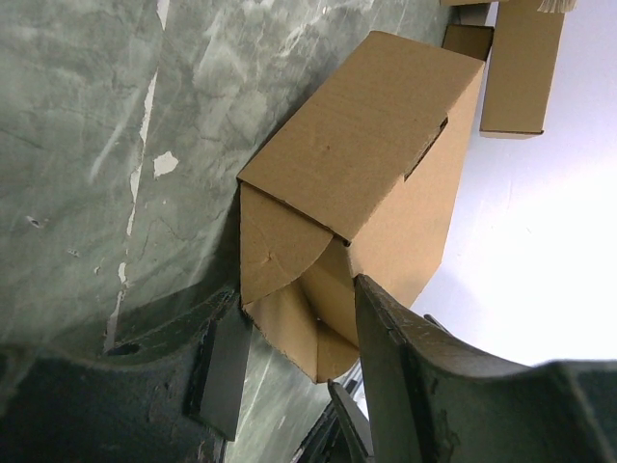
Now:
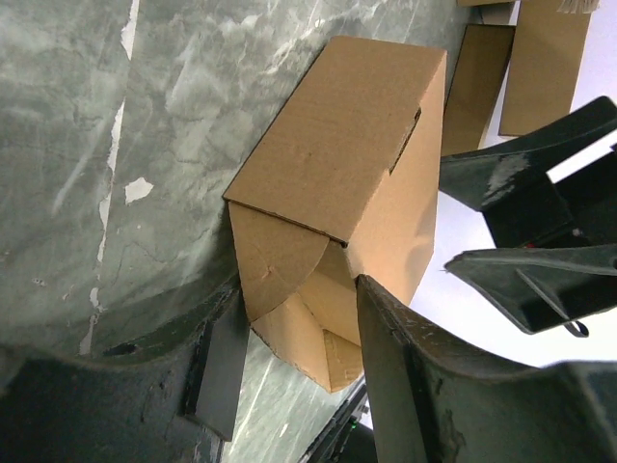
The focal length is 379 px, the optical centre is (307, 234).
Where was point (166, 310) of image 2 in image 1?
[184, 290]
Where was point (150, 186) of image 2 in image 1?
[176, 161]
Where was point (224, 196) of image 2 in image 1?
[238, 176]
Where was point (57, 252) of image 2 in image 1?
[91, 222]
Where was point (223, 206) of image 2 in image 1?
[237, 187]
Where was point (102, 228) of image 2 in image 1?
[132, 200]
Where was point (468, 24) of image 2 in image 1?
[448, 24]
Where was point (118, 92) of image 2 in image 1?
[152, 61]
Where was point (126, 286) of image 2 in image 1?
[151, 263]
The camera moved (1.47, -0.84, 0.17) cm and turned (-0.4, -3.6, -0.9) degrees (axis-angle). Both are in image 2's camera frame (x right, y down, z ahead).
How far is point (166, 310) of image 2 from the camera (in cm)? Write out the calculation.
Same point in image 1: (184, 290)
Lens distortion: small
With the camera's turn undone = (184, 290) rotated by (0.4, 3.6, 0.9) degrees = (209, 285)
Parallax in x = 209 - 166 = 43 px
Pixels from centre = 209 - 307 = -98 px
Depth = (focal length · move right - pixels from centre · move ahead) / parallax = (379 · 1.47 - (-98) · 0.17) / 43 = (557.13 - (-16.66)) / 43 = 573.79 / 43 = 13.3 cm
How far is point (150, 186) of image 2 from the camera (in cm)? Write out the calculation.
Same point in image 1: (176, 161)
Lens distortion: small
With the camera's turn undone = (176, 161) rotated by (0.4, 3.6, 0.9) degrees = (203, 158)
Parallax in x = 203 - 150 = 53 px
Pixels from centre = 203 - 307 = -104 px
Depth = (focal length · move right - pixels from centre · move ahead) / parallax = (379 · 1.47 - (-104) · 0.17) / 53 = (557.13 - (-17.68)) / 53 = 574.81 / 53 = 10.8 cm
